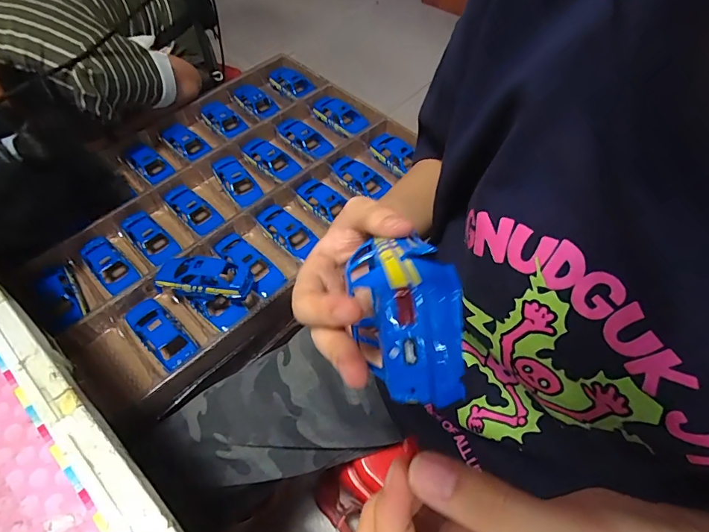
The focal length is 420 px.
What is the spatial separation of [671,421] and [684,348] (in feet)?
0.154

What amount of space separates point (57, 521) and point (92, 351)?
357mm

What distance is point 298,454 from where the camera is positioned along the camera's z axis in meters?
0.512

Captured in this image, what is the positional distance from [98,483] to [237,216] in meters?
0.430

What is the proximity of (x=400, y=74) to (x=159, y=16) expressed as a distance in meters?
1.576

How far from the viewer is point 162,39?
0.783 meters

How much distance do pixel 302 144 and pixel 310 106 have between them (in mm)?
87

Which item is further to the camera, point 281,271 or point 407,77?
point 407,77

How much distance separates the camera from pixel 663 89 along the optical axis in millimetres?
178

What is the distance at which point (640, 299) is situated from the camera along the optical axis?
21.7 centimetres

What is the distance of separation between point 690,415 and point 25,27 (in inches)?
30.60

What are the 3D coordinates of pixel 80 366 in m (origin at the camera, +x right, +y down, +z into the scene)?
(-0.367, 0.135, 0.553)

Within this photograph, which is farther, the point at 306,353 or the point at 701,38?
the point at 306,353

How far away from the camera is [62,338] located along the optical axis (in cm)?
54.8

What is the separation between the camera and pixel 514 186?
25.2 centimetres

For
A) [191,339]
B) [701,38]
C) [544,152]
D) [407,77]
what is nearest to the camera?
[701,38]

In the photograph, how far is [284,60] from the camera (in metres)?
0.899

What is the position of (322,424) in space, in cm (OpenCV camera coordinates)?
(-3.9, 18.8, 50.3)

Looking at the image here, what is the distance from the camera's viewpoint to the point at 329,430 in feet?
1.657

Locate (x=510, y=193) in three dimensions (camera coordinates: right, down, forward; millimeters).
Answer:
(92, -43, 256)

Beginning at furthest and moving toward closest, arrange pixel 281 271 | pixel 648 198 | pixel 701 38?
pixel 281 271 → pixel 648 198 → pixel 701 38

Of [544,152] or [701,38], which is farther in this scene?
[544,152]

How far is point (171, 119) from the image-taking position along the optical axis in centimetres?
78.7
